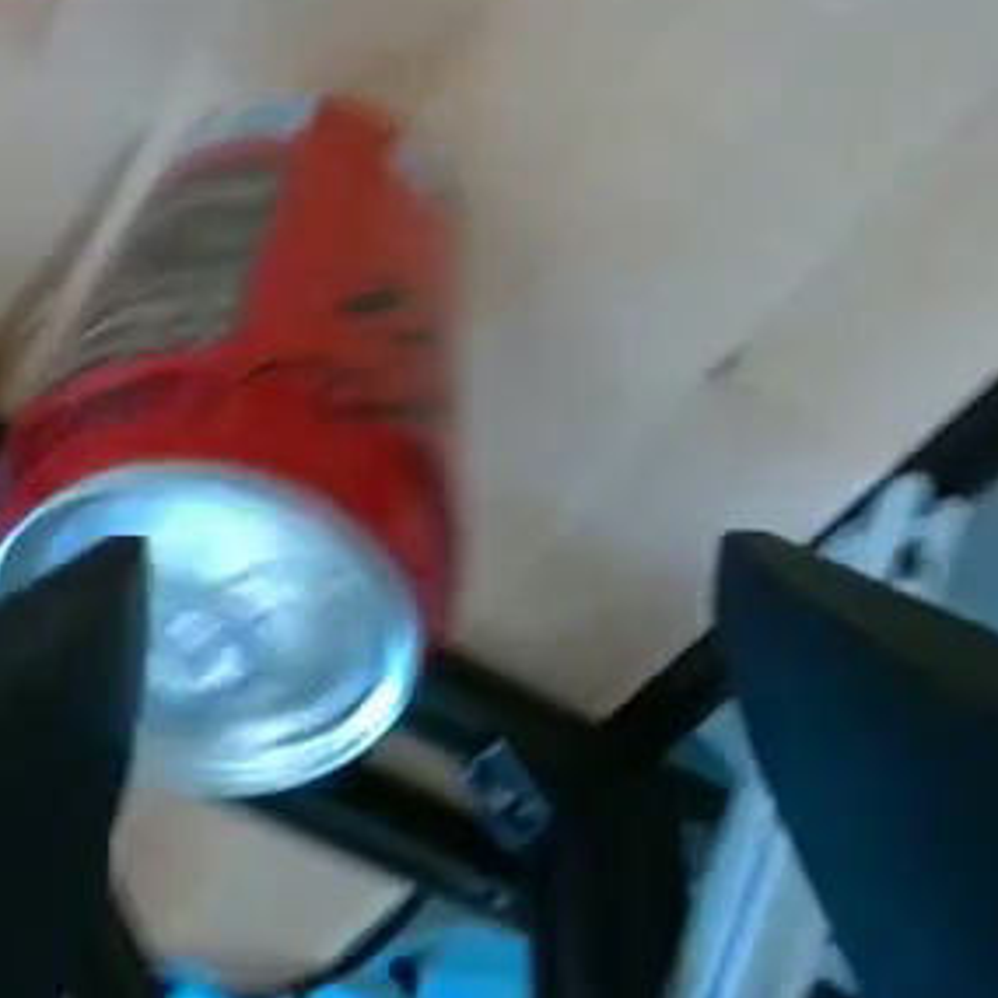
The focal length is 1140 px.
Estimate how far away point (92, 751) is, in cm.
8.7
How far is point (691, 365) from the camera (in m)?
0.253
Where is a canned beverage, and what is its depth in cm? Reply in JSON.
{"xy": [236, 428], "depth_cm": 13.0}
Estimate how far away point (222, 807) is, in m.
0.332
